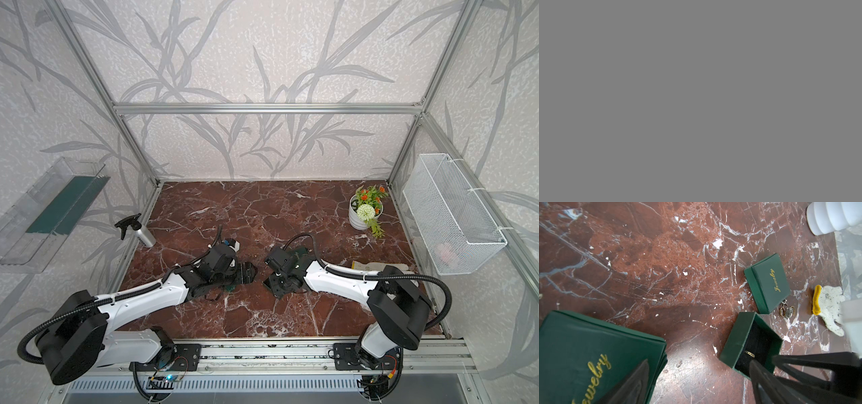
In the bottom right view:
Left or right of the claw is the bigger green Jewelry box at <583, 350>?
left
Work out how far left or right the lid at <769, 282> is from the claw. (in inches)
5.0 inches right
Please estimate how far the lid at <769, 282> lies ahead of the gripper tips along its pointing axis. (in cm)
13.6 centimeters
